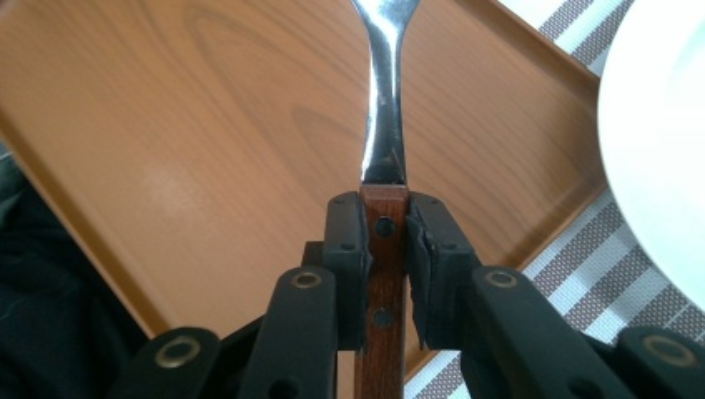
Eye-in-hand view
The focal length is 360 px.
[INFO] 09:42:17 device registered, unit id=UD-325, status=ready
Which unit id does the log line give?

UD-325

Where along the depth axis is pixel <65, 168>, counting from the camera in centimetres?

24.0

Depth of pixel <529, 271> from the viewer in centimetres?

18.9

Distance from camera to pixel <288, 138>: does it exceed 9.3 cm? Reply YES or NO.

YES.

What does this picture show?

It shows a black gripper holding a wooden-handled metal utensil above a wooden tray, next to a white dish on a striped cloth or mat.

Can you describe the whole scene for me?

A black gripper holds a utensil by its dark reddish-brown wooden handle, with the shiny metal part pointing away over a light wooden tray. To the right, a white round dish sits on a grey and white striped cloth or mat. Some dark fabric is visible at the lower left.

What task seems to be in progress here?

Picking up or placing a utensil

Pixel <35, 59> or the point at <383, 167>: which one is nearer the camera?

point at <383, 167>

